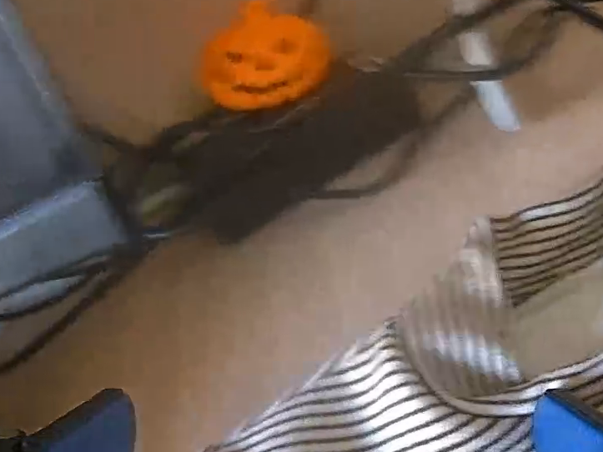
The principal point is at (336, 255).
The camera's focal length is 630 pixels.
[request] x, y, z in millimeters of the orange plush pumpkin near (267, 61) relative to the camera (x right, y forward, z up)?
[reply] (-28, 274, 83)
